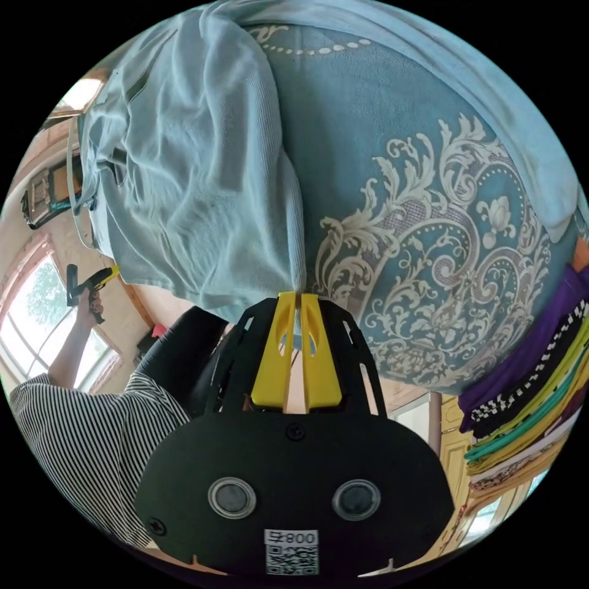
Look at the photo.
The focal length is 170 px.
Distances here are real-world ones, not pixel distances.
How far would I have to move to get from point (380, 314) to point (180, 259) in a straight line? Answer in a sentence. The vector from point (380, 314) to point (180, 259) has a length of 16 inches.
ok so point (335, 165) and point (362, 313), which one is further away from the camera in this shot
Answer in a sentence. Looking at point (335, 165) and point (362, 313), the one further back is point (362, 313).
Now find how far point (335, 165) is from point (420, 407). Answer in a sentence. The 3D distance between point (420, 407) and point (335, 165) comes to 82 inches.
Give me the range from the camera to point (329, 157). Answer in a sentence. In this image, the depth of point (329, 157) is roughly 6 inches.
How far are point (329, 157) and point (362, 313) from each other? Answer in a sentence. From point (329, 157) to point (362, 313) it is 8 inches.
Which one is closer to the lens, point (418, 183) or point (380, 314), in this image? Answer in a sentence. Of point (418, 183) and point (380, 314), the lower depth value goes to point (418, 183).
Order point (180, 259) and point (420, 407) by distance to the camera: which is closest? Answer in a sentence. Comparing how far point (180, 259) and point (420, 407) are from the camera, the nearer is point (180, 259).
